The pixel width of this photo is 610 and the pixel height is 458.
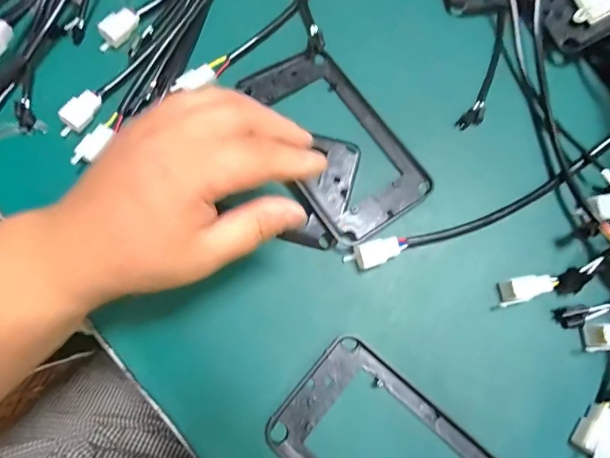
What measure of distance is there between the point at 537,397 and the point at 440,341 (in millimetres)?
73

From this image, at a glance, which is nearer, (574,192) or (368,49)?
(574,192)

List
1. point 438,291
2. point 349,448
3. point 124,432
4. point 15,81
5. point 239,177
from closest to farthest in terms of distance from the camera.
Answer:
point 239,177, point 349,448, point 438,291, point 15,81, point 124,432

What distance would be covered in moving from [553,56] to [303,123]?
22.2cm

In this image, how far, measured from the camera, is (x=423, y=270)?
0.284 meters

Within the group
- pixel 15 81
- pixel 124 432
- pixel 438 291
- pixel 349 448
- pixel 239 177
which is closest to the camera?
pixel 239 177

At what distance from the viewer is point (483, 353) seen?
27.0 cm

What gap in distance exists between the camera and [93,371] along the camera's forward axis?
0.407m

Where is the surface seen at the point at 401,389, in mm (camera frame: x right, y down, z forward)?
(64, 107, 261)

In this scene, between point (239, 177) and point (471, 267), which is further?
point (471, 267)

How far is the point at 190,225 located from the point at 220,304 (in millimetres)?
119

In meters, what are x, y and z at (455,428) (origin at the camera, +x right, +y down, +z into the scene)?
(0.097, 0.129, 0.254)

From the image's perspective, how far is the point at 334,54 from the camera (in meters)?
0.338

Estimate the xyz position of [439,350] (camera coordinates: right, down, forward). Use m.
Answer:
(0.093, 0.083, 0.270)

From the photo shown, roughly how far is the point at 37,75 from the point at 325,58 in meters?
0.238

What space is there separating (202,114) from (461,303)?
0.697ft

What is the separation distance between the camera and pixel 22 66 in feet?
1.042

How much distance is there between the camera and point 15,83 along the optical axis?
12.43 inches

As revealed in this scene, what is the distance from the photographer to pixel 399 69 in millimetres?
343

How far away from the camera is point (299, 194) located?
0.286m

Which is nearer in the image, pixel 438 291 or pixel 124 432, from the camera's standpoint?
pixel 438 291

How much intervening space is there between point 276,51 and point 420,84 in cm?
13.2

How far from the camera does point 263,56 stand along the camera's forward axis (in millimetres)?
351
